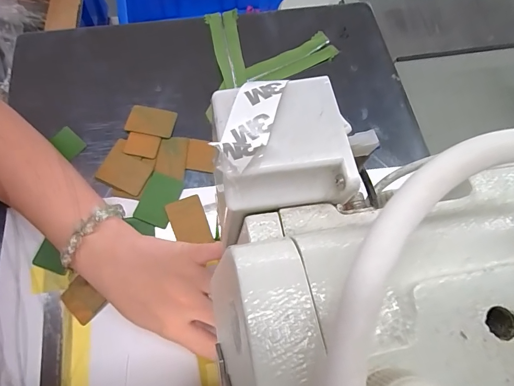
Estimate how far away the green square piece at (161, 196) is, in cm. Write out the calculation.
Edge pixels: (168, 175), (148, 223)
Actual span ≈ 5.2 cm
Apparent span = √((168 - 148)² + (223 - 175)²) = 52 px
Focal length ≈ 360 px
Depth = focal length · actual span / apparent span = 360 · 5.2 / 52 = 36.0 cm
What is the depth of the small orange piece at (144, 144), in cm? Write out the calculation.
Edge pixels: (126, 142), (158, 148)
Actual span ≈ 3.6 cm
Apparent span = √((158 - 126)² + (148 - 142)²) = 33 px
Depth = focal length · actual span / apparent span = 360 · 3.6 / 33 = 39.3 cm
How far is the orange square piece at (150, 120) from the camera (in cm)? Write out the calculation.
Edge pixels: (128, 117), (174, 125)
Actual span ≈ 5.3 cm
Apparent span = √((174 - 128)² + (125 - 117)²) = 47 px
Depth = focal length · actual span / apparent span = 360 · 5.3 / 47 = 40.6 cm
